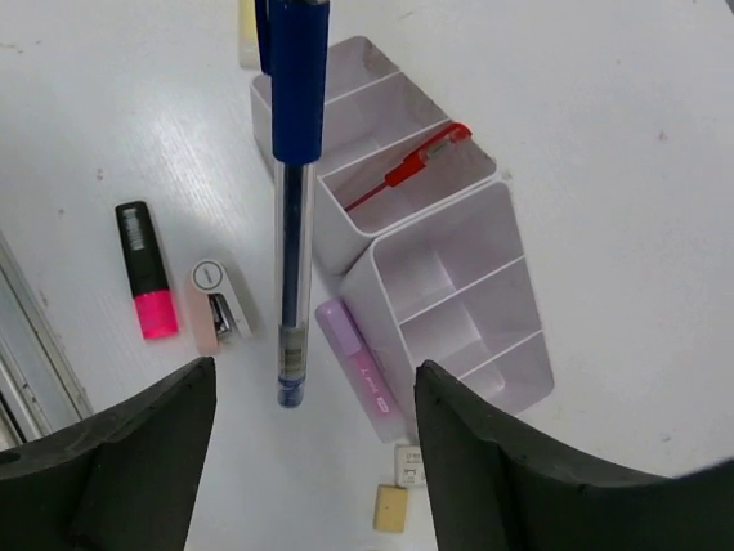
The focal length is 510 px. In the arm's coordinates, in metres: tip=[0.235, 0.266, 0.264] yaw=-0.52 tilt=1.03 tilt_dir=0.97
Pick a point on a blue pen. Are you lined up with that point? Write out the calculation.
Blue pen: pixel (291, 26)
Where the gripper would land if it went straight down: (284, 377)
Gap right in the picture ≈ -0.011 m
Gap up in the picture ≈ 0.054 m
Picture right, in the arm's axes = (cos(yaw), sin(yaw)) = (cos(-0.52), sin(-0.52)) = (0.868, -0.497)
Picture up, in the arm's axes = (-sin(yaw), cos(yaw)) = (0.497, 0.868)
Move = gap right · picture right + gap up · picture up = -0.011 · (0.868, -0.497) + 0.054 · (0.497, 0.868) = (0.017, 0.052) m
New position = tip + move = (0.235, 0.266) + (0.017, 0.052) = (0.252, 0.318) m
Length of the move = √(0.017² + 0.052²) = 0.055 m
Lined up (within 0.02 m)? 0.055 ≥ 0.02, so no
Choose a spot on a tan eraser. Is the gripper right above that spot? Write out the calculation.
Tan eraser: pixel (392, 498)
Where the gripper would land if it went straight down: (284, 377)
Gap right in the picture ≈ 0.083 m
Gap up in the picture ≈ -0.091 m
Picture right, in the arm's axes = (cos(yaw), sin(yaw)) = (cos(-0.52), sin(-0.52)) = (0.868, -0.497)
Picture up, in the arm's axes = (-sin(yaw), cos(yaw)) = (0.497, 0.868)
Move = gap right · picture right + gap up · picture up = 0.083 · (0.868, -0.497) + (-0.091) · (0.497, 0.868) = (0.027, -0.120) m
New position = tip + move = (0.235, 0.266) + (0.027, -0.120) = (0.262, 0.146) m
Length of the move = √(0.027² + (-0.120)²) = 0.123 m
Lined up (within 0.02 m)? 0.123 ≥ 0.02, so no
